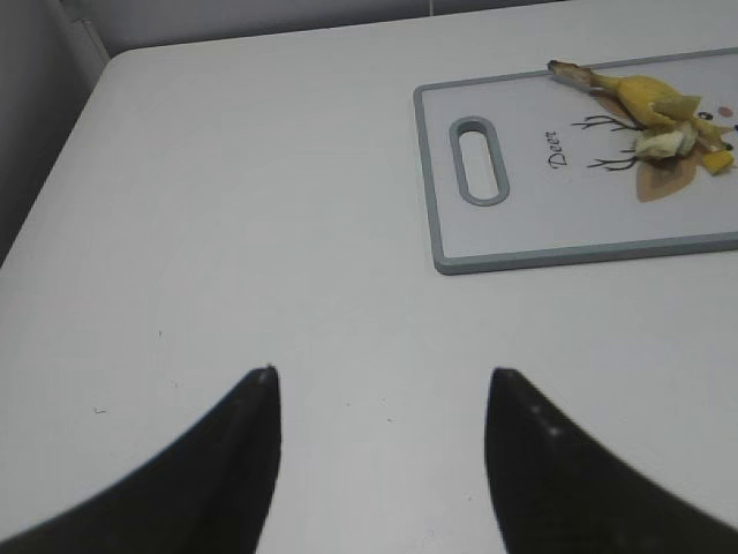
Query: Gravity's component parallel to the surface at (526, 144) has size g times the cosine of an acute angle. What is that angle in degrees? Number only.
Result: 89
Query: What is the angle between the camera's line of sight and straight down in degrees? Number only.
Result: 38
